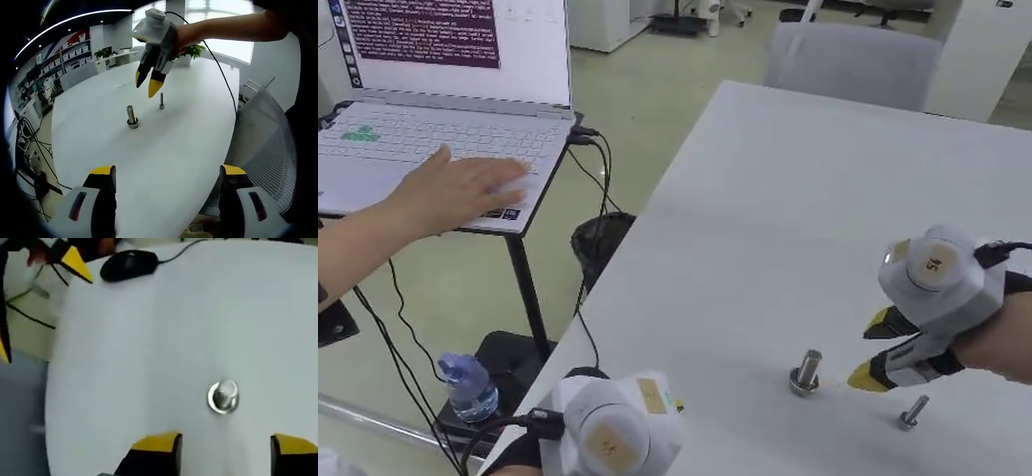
Distance, the black computer mouse at (128, 264) to the large bolt at (222, 396) in metres? Return JSON.

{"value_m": 0.270}

Distance, point (258, 461) to point (216, 382) in metres? Return JSON.

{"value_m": 0.111}

Distance, point (121, 446) to point (261, 466) in metres? Return JSON.

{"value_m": 0.169}

Distance, point (196, 366) to point (277, 320) in metres? Return JSON.

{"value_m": 0.141}

From the camera's point of view, is the large bolt at (222, 396) or the black computer mouse at (128, 264) farther away? Return JSON.

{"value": "black computer mouse"}

Which has more distance from the camera: point (258, 461) or point (196, 366)? Return JSON.

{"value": "point (196, 366)"}

depth from camera for point (216, 382)
In metres, please. Return JSON.

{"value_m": 0.228}

Distance from camera to point (251, 459): does it exceed 0.3 m? Return JSON.

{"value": false}

